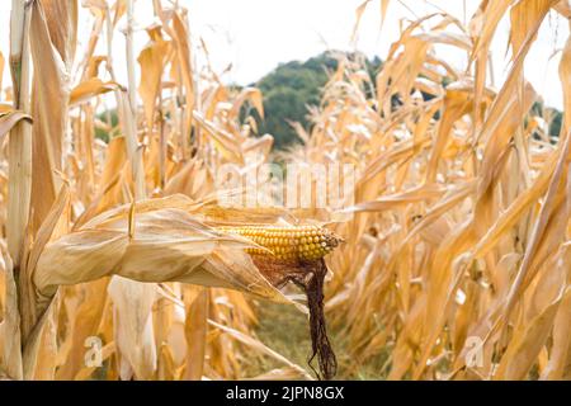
[INFO] true width of the yellow cob at (x=288, y=241) (meters): 0.04
